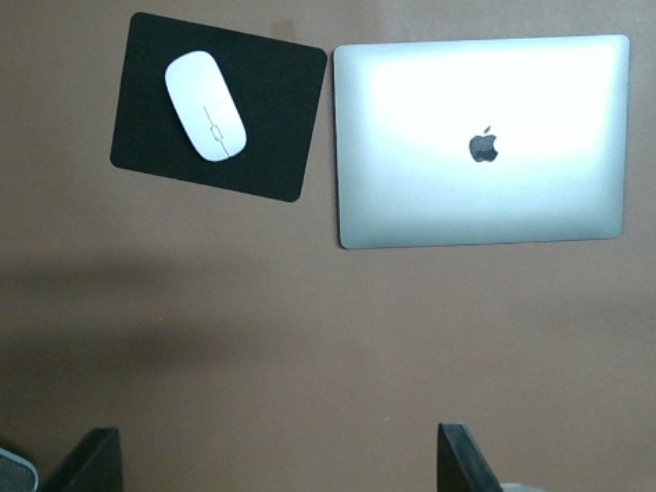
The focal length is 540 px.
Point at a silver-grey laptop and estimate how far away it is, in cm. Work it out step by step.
Location: (473, 142)
Edges: (337, 147), (624, 136)
Size in pixels = sqrt((624 - 337)**2 + (147 - 136)**2) = 287 px
Real size ~ 30.0 cm
Distance from the camera = focal length * real size / size in pixels = 540 * 30.0 / 287 = 56.4 cm
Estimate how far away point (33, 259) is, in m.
0.587
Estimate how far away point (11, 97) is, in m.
0.562
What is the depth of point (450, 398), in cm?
60.7
